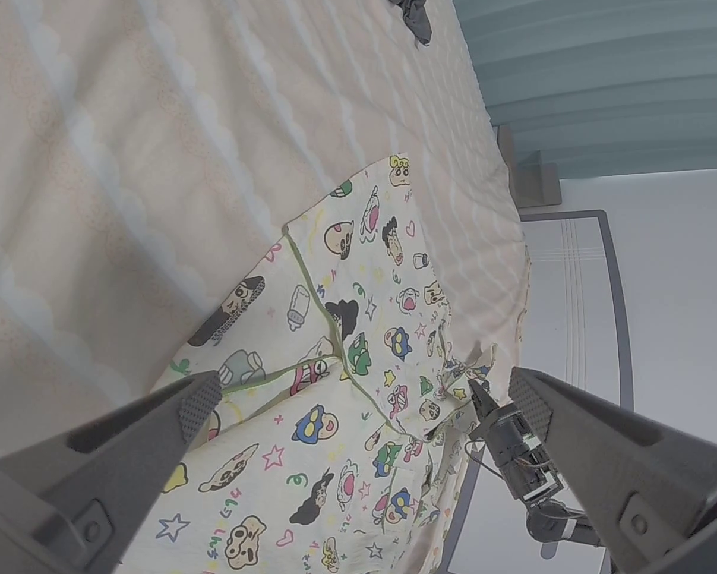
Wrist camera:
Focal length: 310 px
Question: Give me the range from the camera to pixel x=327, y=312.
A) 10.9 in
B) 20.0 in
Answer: A

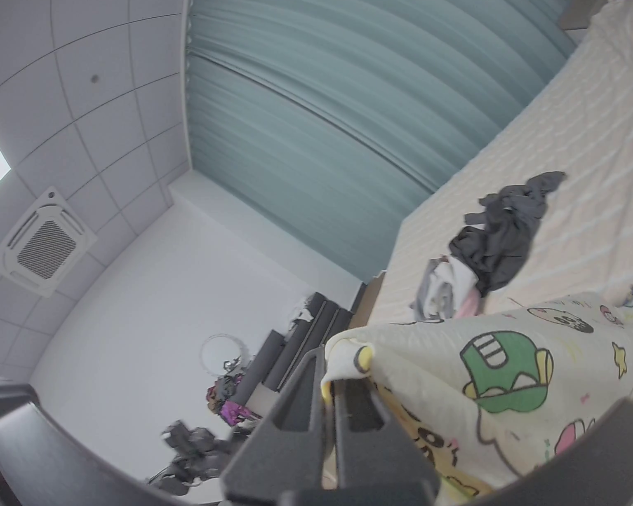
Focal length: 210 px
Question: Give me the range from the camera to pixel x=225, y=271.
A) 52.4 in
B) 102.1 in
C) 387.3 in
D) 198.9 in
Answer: B

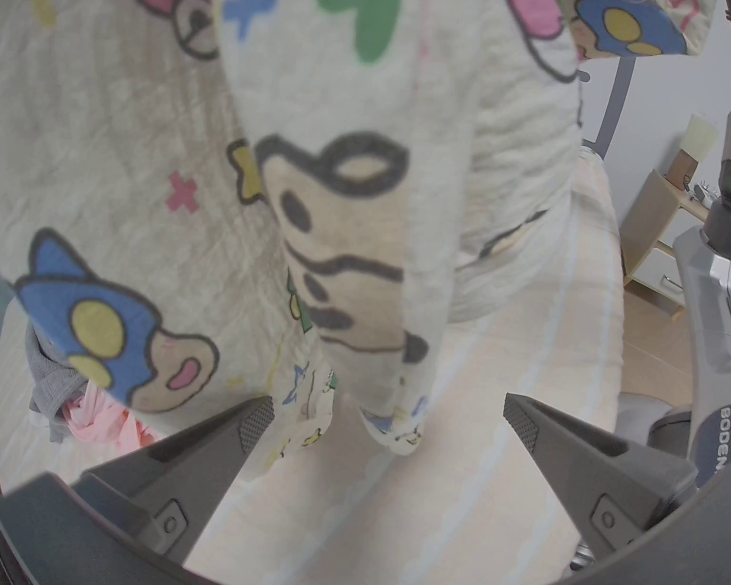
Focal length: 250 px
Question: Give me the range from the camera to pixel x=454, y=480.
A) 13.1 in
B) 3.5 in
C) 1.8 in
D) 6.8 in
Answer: D

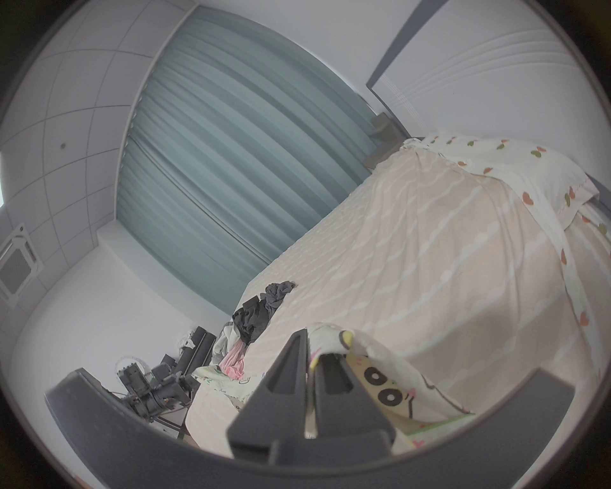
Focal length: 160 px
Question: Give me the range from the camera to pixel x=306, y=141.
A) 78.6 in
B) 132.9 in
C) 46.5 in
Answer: C

